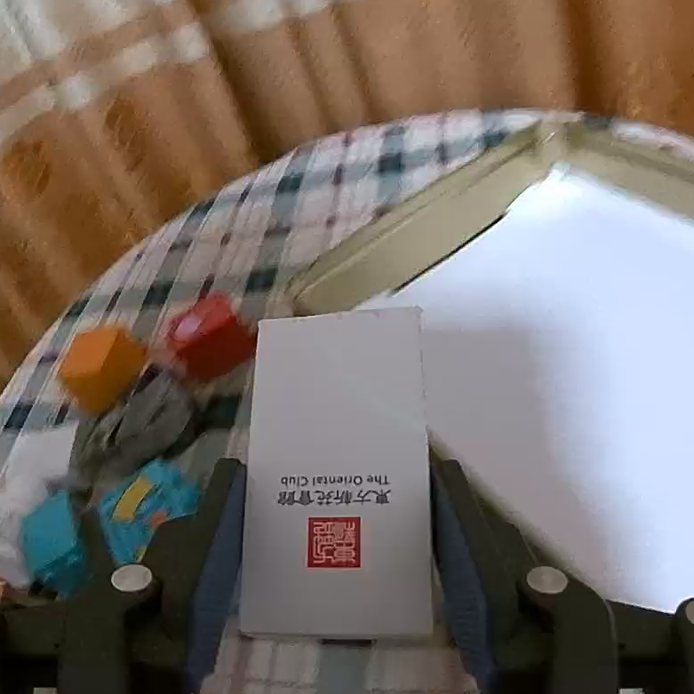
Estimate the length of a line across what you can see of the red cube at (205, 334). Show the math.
Physical span: about 4.3 cm
Edges: (188, 308), (230, 370)
Span in pixels = sqrt((230 - 188)^2 + (370 - 308)^2) = 75 px
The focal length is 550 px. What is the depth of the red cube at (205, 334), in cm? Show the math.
Depth = focal length * physical span / span in pixels = 550 * 4.3 / 75 = 31.5 cm
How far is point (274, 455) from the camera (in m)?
0.119
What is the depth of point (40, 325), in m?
0.793
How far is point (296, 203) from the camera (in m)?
0.411
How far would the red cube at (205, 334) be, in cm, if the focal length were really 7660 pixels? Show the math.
Depth = focal length * physical span / span in pixels = 7660 * 4.3 / 75 = 439.2 cm
